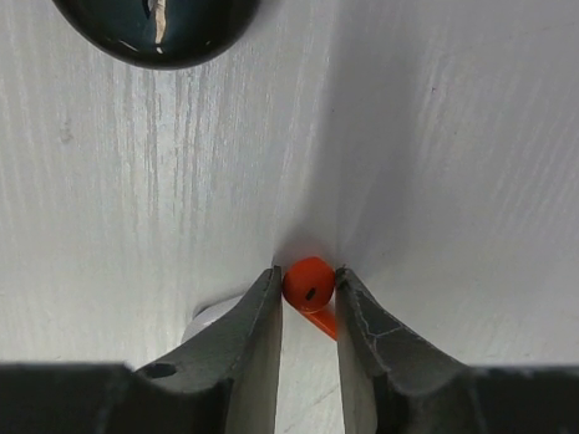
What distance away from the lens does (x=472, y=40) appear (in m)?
0.115

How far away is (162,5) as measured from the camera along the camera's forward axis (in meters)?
0.099

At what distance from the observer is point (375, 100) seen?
4.87 inches

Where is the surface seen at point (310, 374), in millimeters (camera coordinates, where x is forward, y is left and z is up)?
(171, -8, -56)

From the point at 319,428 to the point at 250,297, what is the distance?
95 millimetres

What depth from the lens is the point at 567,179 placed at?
0.128 meters

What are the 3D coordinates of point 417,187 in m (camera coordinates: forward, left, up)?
(0.134, -0.036, 0.008)

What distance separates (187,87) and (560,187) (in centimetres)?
10.4

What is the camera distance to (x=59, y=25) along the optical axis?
4.83 inches

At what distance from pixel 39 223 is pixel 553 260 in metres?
0.156

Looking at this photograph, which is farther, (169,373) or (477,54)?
(477,54)

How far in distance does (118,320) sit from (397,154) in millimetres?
108

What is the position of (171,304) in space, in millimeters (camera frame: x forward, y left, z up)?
(161, 39, -29)

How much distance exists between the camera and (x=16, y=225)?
0.152 metres

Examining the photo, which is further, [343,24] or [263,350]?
[343,24]

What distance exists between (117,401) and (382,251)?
0.118m

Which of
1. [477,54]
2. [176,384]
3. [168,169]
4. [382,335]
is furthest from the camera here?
[168,169]

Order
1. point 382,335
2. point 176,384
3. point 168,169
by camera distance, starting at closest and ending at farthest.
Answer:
point 176,384, point 382,335, point 168,169

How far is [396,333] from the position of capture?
0.092m

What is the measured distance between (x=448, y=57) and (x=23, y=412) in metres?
0.114

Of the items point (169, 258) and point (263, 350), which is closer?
point (263, 350)

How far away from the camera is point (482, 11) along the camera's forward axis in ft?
0.365

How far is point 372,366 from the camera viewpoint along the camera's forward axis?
7.6 cm
